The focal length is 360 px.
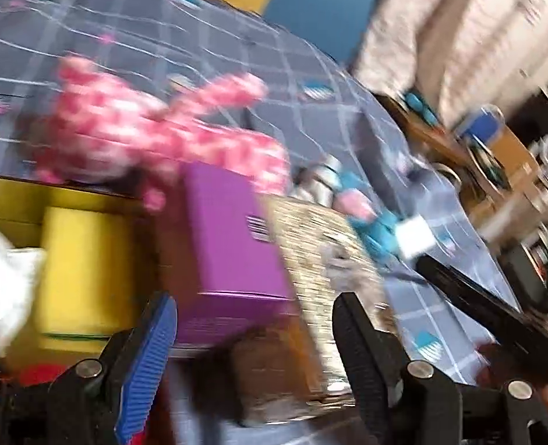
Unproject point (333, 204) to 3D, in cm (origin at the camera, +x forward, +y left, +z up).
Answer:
(51.7, -8.7, 2.6)

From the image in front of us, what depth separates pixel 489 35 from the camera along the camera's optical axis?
1.277 metres

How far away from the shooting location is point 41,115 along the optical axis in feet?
1.063

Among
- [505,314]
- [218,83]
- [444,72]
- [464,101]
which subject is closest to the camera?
[505,314]

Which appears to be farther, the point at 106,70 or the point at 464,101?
the point at 464,101

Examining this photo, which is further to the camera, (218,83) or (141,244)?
(218,83)

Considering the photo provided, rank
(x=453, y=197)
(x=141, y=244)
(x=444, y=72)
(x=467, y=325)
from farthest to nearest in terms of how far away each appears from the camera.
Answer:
(x=444, y=72) > (x=453, y=197) > (x=467, y=325) > (x=141, y=244)

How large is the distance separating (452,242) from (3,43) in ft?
3.094

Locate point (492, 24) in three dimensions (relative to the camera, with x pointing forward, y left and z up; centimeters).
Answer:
(120.8, -100.1, 86.3)

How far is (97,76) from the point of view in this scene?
262mm

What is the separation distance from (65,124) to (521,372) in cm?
40.8

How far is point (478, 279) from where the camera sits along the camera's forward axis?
2.372ft

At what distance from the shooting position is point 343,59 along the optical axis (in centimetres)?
113.9

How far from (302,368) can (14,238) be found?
0.244 meters

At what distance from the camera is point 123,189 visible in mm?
314

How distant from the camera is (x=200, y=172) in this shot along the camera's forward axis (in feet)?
0.767

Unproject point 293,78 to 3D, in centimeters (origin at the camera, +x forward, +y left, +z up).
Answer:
(76.7, -4.8, 32.4)

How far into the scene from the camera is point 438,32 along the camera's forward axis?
1.156 m

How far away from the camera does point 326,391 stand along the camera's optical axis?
20.2 cm

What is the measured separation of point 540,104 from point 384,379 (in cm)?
285.9

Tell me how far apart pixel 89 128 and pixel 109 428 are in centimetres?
25.5

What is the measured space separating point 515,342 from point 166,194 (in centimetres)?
27.8

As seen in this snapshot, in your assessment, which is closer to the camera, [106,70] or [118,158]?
[118,158]
